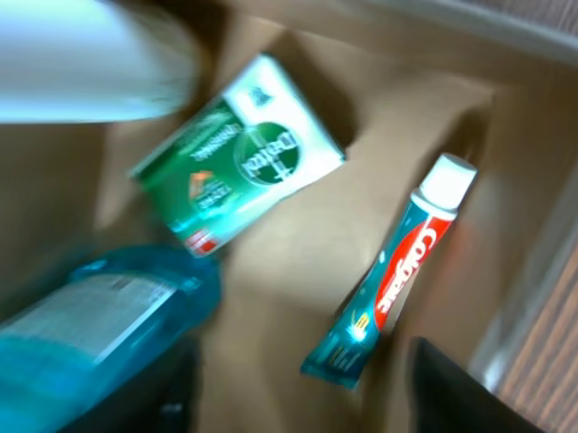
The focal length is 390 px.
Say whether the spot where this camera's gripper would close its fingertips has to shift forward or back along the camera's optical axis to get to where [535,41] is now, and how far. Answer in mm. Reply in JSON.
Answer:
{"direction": "back", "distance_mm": 19}

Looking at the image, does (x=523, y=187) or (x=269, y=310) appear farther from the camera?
(x=269, y=310)

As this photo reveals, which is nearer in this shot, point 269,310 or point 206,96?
point 206,96

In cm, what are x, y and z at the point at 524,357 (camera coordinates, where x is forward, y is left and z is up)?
(20.3, -12.7, -7.6)

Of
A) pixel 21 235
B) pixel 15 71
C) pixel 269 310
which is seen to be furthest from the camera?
pixel 269 310

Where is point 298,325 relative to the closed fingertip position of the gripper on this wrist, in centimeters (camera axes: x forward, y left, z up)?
(12.9, -0.2, -2.8)

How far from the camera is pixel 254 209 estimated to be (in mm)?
181

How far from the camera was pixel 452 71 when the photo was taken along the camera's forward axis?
6.54 inches

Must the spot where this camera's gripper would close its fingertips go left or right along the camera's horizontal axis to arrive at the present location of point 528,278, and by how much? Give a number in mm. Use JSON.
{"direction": "right", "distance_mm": 55}

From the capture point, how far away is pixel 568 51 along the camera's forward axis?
0.075 metres

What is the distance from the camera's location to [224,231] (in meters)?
0.186

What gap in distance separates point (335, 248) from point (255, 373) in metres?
0.098

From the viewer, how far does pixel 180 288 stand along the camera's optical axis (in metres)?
0.188

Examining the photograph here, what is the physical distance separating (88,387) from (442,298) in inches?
5.19

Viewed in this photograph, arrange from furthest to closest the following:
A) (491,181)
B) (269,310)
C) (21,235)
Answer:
(269,310)
(21,235)
(491,181)

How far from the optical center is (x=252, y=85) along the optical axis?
0.164 metres

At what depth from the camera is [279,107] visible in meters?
0.163

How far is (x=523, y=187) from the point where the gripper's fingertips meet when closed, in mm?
82

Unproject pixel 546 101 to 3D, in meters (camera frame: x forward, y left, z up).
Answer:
(0.124, -0.084, 0.038)

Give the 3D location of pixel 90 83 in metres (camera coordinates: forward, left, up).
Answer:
(0.107, 0.053, 0.036)

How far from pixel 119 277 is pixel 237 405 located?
0.401 feet

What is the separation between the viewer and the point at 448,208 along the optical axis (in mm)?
153

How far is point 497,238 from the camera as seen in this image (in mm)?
120

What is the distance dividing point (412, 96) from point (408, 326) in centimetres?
11.2

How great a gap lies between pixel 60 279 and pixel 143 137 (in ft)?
0.291

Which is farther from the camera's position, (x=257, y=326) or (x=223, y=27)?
(x=257, y=326)

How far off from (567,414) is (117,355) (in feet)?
0.766
